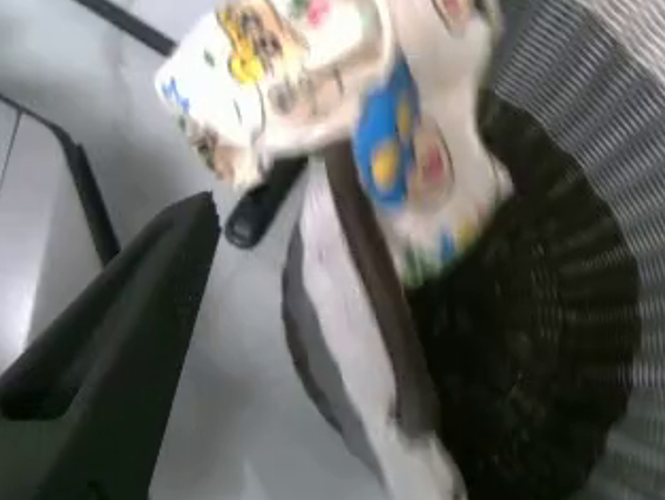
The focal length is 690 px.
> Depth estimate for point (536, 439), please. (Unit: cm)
Approx. 68.6 cm.
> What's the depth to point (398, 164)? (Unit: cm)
Approx. 22.2 cm.
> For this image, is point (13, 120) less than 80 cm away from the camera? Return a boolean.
True
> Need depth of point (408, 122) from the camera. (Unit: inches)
Approx. 8.7 in.
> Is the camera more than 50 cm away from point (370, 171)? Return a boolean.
False
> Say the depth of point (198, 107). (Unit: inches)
Approx. 12.1 in.
